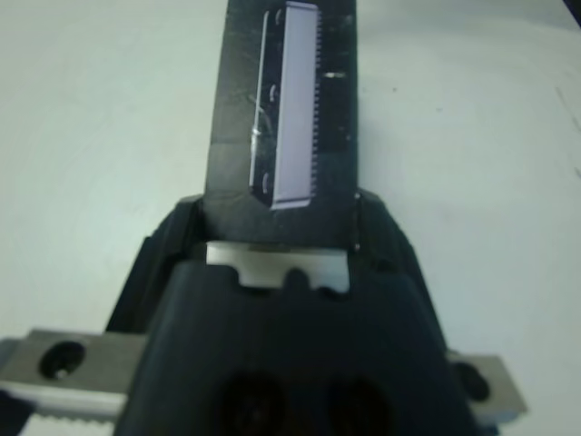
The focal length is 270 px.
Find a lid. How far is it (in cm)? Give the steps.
Pixel: (283, 119)
Opposite edges: (212, 120), (356, 125)
Size in the image = sqrt((356 - 212)^2 + (125 - 120)^2) = 144 px
True size ≈ 5.5 cm
Distance = focal length * true size / size in the image = 270 * 5.5 / 144 = 10.3 cm
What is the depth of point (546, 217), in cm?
13.8
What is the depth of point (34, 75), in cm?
19.6
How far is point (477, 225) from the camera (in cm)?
13.7
